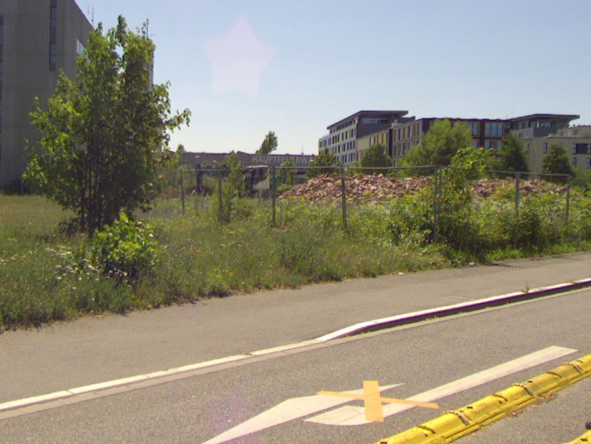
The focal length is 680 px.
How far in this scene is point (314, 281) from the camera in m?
10.9

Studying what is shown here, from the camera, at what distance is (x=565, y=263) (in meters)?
15.5

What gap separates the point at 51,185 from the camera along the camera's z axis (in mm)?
15380

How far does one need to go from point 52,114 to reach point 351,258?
789cm

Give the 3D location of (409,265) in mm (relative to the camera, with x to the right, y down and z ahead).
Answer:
(2023, 758, 13076)

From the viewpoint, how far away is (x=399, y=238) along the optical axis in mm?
15612

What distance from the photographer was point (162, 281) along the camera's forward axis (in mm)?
8856

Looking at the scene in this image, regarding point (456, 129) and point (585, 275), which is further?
point (456, 129)

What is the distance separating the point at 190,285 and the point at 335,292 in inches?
85.4

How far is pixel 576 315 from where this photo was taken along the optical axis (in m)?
9.35

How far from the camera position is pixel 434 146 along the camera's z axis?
7317 cm

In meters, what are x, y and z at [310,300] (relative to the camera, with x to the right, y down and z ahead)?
(0.17, 0.99, 9.23)

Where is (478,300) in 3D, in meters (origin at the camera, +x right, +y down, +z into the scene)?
(2.44, 1.02, 9.93)

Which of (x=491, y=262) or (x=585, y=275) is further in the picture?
(x=491, y=262)

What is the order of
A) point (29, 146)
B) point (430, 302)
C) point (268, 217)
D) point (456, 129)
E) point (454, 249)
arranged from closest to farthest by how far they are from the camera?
point (430, 302), point (454, 249), point (29, 146), point (268, 217), point (456, 129)

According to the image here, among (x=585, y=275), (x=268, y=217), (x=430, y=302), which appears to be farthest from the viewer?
(x=268, y=217)

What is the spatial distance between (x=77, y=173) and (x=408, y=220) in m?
7.69

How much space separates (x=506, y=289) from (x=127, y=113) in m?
9.56

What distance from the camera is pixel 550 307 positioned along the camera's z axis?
991 cm

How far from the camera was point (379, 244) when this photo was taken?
1448 cm

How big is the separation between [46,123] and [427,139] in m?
61.9

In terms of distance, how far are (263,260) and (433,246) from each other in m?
4.33

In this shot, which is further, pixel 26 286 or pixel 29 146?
pixel 29 146
